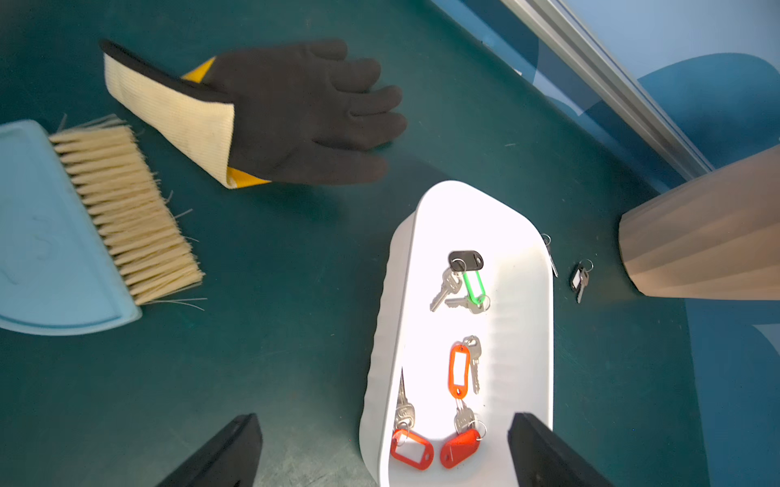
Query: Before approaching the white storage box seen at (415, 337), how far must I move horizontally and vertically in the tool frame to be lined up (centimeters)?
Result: Right by 2.8 cm, down by 8.6 cm.
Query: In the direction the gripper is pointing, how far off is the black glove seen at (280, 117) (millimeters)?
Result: 170 mm.
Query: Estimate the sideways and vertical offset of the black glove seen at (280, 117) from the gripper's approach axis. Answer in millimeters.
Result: Left by 81 mm, up by 84 mm.
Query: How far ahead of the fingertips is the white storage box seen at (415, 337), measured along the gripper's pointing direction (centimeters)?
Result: 13.1 cm.
